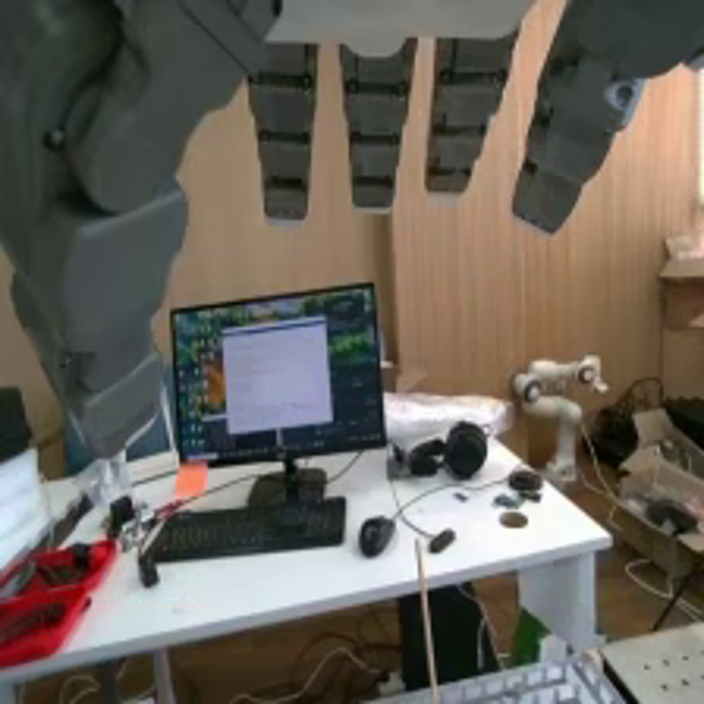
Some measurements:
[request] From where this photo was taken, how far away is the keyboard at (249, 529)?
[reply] 97.4 centimetres
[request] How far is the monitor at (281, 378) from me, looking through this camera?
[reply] 111.8 centimetres
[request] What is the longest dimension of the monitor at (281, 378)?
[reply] 53.3 centimetres
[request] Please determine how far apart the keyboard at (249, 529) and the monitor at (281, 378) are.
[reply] 29.3 centimetres
